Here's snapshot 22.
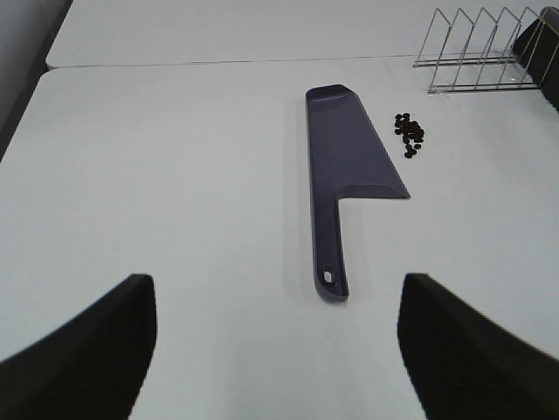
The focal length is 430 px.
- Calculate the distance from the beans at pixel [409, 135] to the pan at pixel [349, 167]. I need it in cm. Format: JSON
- {"answer_cm": 9.9}
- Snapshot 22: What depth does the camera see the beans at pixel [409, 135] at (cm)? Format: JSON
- {"answer_cm": 53.7}
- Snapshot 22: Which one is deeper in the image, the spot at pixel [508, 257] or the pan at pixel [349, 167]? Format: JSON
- {"answer": "pan at pixel [349, 167]"}
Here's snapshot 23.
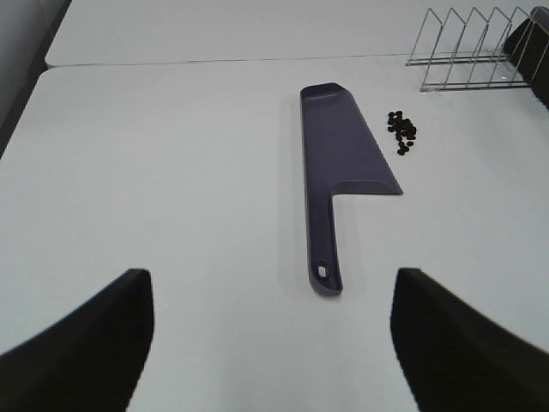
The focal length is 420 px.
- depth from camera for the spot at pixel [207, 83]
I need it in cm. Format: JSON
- {"answer_cm": 60.6}
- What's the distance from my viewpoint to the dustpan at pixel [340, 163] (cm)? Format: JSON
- {"answer_cm": 50.0}
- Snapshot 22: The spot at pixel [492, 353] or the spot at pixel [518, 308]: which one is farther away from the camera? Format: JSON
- {"answer": "spot at pixel [518, 308]"}
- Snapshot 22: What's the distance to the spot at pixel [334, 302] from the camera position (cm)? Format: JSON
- {"answer_cm": 39.0}
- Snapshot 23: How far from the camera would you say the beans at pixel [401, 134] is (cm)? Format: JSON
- {"answer_cm": 53.5}
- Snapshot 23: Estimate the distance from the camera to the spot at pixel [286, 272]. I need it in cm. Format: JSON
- {"answer_cm": 40.6}
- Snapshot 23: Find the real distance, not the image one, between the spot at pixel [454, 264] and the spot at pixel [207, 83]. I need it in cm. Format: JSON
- {"answer_cm": 40.0}
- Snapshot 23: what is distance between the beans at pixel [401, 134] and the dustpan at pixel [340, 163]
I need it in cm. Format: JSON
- {"answer_cm": 9.8}
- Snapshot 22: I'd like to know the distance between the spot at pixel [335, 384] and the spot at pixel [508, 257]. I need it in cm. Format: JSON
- {"answer_cm": 21.6}
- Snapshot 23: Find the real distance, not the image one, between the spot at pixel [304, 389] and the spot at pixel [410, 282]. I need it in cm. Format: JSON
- {"answer_cm": 26.6}
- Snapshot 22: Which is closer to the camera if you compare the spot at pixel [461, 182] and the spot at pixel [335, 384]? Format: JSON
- {"answer": "spot at pixel [335, 384]"}
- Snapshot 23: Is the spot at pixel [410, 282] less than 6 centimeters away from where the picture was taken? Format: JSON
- {"answer": false}
